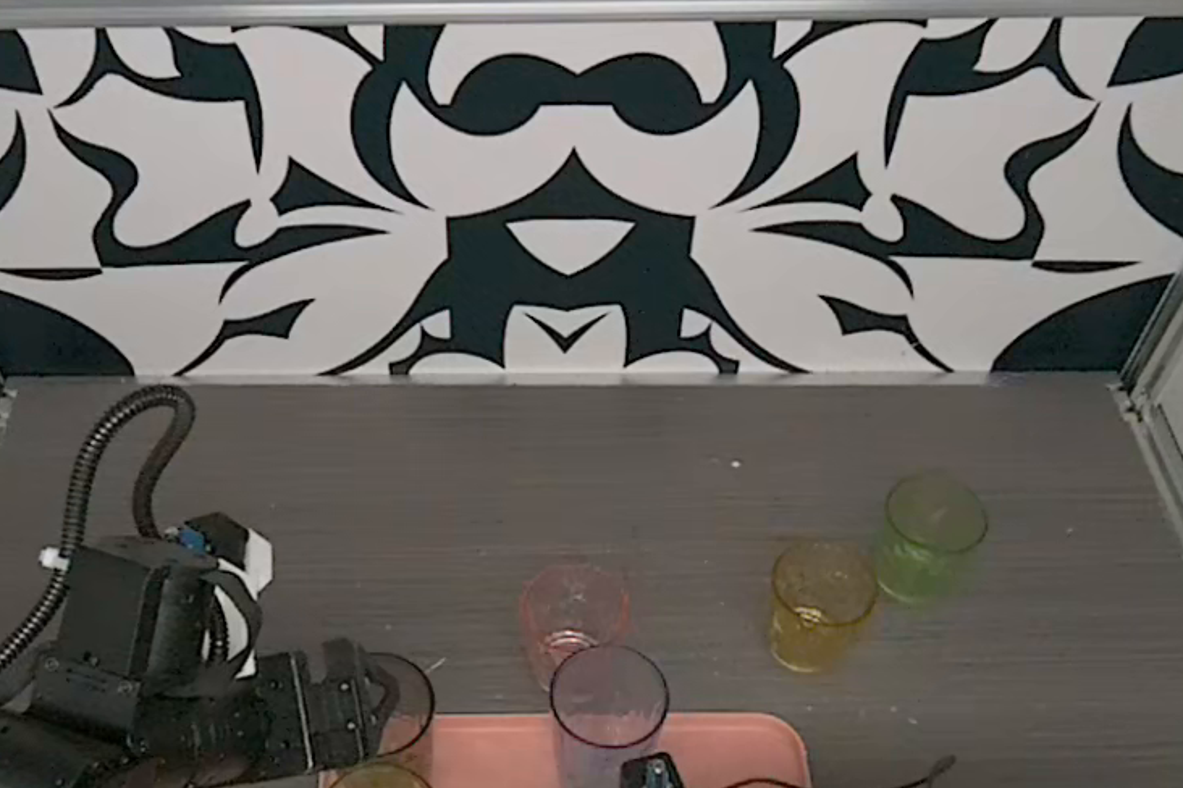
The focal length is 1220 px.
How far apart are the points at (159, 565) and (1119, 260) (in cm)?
101.8
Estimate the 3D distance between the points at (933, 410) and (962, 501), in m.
0.257
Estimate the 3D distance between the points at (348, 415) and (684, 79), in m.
0.474
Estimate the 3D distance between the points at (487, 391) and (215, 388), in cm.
27.7
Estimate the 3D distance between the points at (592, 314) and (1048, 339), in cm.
46.8
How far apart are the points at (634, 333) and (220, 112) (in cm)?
45.3
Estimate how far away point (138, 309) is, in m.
1.209
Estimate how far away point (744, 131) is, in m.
1.076
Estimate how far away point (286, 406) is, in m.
1.255
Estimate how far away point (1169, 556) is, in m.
1.124
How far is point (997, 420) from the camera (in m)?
1.252
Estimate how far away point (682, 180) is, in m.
1.115
